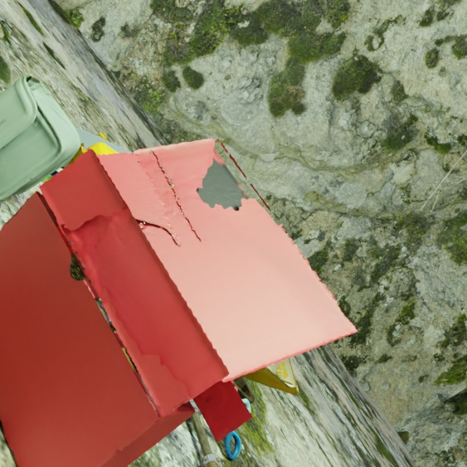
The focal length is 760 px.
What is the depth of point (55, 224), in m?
0.952
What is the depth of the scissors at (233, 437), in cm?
99.5
